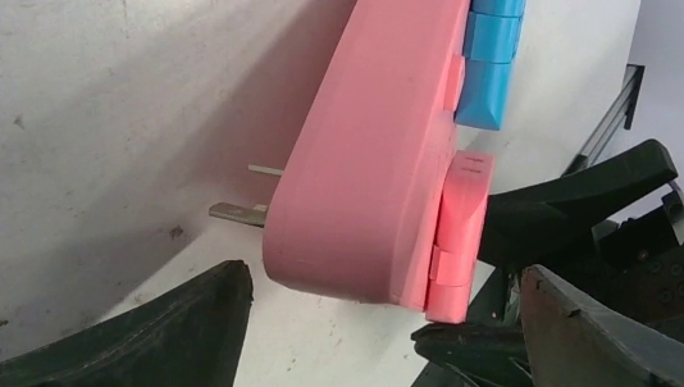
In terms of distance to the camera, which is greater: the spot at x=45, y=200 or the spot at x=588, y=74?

The spot at x=588, y=74

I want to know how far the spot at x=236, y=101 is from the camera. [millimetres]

162 mm

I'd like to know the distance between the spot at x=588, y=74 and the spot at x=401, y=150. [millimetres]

427 mm

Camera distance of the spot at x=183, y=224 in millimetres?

161 mm

